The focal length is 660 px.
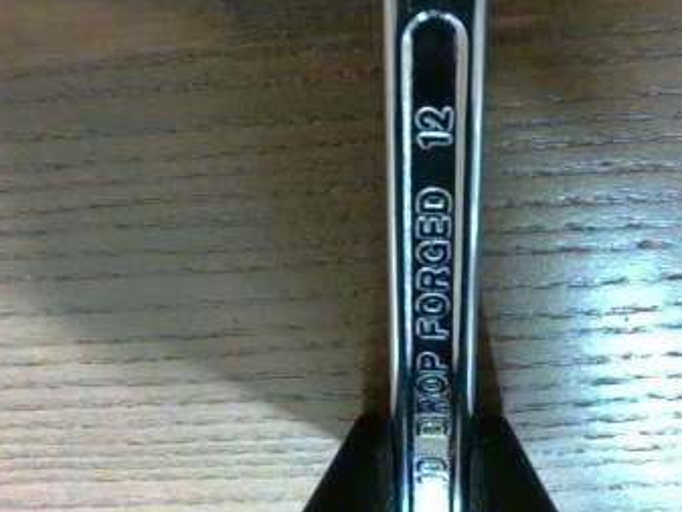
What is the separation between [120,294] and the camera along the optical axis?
0.093m

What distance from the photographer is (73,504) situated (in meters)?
0.117

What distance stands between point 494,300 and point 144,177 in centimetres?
4.7

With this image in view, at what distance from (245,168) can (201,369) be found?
1.28 inches

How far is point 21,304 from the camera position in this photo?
0.316 ft

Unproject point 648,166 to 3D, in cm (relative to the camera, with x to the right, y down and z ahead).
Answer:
(3.7, -1.1, 7.4)

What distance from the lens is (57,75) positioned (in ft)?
0.257

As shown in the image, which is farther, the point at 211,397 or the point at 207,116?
the point at 211,397

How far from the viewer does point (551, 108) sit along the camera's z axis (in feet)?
0.235

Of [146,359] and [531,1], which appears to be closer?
[531,1]

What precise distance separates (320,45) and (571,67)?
0.028 metres

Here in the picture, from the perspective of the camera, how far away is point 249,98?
0.251ft

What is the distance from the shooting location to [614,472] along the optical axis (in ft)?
0.325

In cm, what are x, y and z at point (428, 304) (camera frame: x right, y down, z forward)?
(1.1, 0.6, 8.1)

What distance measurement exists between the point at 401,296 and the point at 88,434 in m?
0.057

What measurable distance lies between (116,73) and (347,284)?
0.037m

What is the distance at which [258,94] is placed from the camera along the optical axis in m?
0.076

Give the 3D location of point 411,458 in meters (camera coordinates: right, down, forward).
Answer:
(0.010, 0.028, 0.091)

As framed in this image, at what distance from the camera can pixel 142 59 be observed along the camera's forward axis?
0.076 m

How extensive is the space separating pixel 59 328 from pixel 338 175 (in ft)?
0.152
